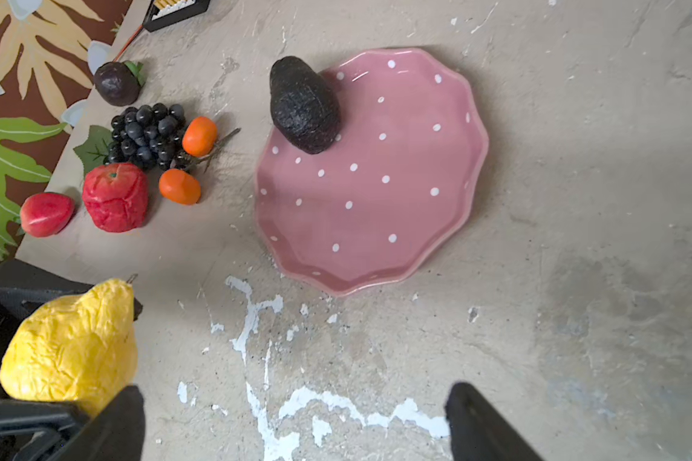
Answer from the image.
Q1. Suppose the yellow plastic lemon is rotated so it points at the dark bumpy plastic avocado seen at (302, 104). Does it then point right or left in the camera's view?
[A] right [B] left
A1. [A] right

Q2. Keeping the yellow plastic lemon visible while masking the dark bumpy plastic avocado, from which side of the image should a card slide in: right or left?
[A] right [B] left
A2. [A] right

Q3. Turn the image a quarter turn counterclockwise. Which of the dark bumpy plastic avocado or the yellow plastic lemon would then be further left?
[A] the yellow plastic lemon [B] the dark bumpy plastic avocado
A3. [B] the dark bumpy plastic avocado

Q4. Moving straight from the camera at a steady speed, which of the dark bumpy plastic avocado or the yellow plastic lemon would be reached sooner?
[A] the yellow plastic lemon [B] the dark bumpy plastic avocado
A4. [A] the yellow plastic lemon

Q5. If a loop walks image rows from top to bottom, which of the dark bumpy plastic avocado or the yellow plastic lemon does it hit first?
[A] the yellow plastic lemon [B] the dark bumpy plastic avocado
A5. [B] the dark bumpy plastic avocado

